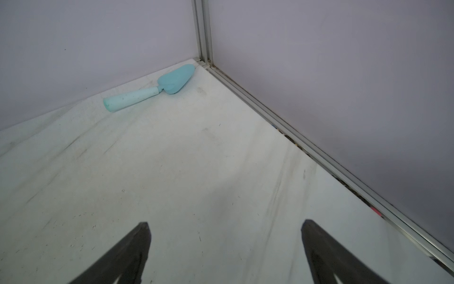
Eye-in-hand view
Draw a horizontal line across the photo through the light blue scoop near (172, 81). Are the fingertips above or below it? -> below
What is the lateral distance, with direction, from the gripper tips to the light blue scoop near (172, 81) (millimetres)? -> left by 120
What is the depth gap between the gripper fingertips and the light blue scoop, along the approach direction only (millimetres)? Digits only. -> 315
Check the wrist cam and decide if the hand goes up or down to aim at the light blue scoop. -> up
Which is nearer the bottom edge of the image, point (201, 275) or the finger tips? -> point (201, 275)
